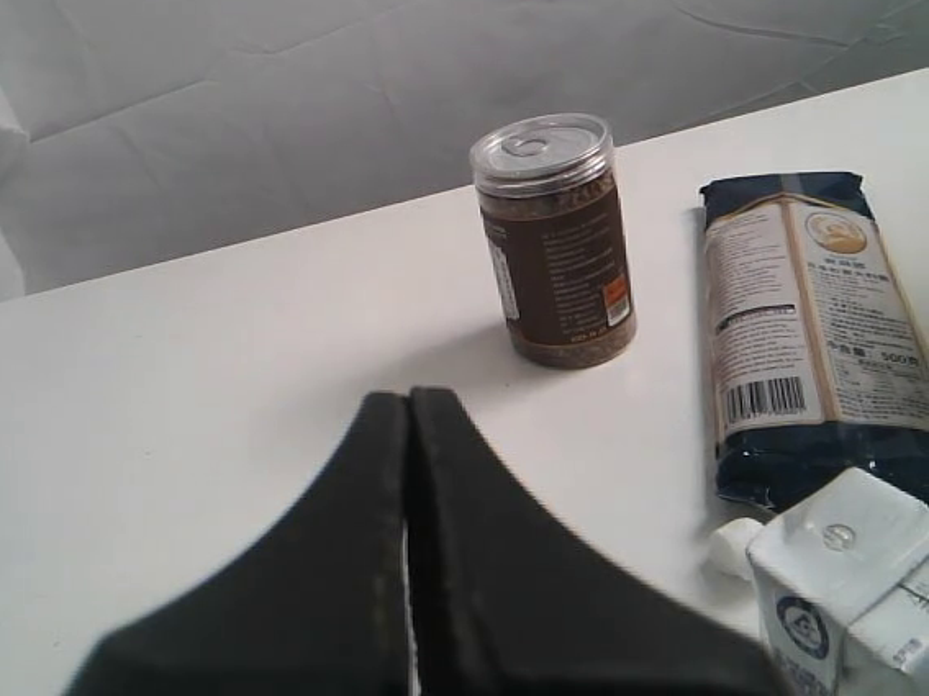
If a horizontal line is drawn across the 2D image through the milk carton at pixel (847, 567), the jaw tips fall above it.
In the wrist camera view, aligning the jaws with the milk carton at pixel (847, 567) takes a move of 4.4 inches to the right and 2.9 inches down.
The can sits 10.7 inches from the gripper's fingertips.
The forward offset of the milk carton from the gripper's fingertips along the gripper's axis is 2.7 inches.
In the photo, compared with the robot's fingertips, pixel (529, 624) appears lower.
